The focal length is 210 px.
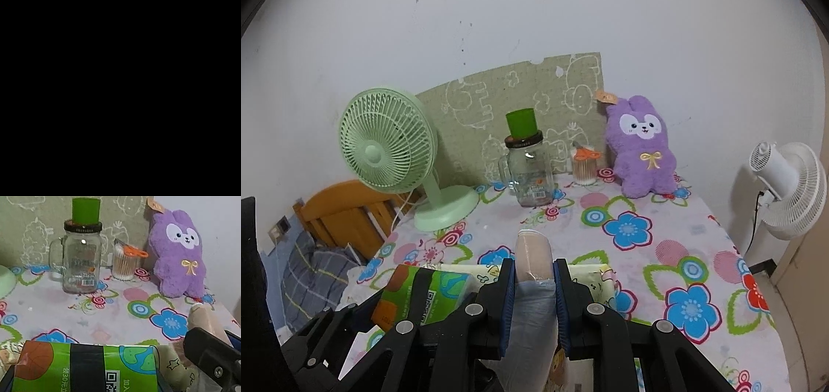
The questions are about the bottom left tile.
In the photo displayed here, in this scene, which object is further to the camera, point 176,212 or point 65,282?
point 176,212

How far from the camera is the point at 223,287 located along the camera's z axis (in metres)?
0.70

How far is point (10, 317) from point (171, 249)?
35.4 cm

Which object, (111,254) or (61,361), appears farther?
(111,254)

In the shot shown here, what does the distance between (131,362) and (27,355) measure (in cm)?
5.4

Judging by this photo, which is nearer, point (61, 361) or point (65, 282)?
point (61, 361)

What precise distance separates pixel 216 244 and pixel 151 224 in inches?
9.07

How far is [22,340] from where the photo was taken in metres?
0.29

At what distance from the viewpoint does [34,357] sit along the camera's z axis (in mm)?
98

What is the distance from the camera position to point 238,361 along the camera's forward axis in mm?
78

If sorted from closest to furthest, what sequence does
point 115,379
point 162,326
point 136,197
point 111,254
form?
point 115,379, point 162,326, point 136,197, point 111,254

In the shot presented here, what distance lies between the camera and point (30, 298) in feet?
1.27

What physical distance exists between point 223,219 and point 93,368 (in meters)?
0.63

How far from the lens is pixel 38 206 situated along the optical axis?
0.44m

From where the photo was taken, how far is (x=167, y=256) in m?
0.46

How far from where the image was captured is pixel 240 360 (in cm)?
8.0

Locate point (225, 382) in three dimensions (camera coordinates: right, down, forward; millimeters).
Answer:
(48, 37, 80)

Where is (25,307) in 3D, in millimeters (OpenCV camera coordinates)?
(-172, 23, 362)

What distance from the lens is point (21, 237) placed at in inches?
18.42

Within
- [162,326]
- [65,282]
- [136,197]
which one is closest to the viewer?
[162,326]

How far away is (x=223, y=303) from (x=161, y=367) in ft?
2.14

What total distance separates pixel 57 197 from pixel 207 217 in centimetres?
40.3

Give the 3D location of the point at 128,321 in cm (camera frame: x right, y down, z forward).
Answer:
(1.5, 4.8, 37.2)
